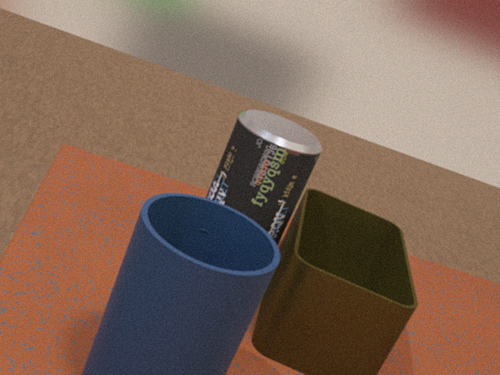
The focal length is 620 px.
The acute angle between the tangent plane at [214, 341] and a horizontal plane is 90 degrees.
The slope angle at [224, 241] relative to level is 90 degrees.
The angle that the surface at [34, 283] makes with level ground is 0 degrees.
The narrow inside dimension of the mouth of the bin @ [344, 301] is 8 cm.
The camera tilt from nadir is 69 degrees.
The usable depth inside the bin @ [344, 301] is 7 cm.
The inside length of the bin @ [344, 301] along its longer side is 14 cm.
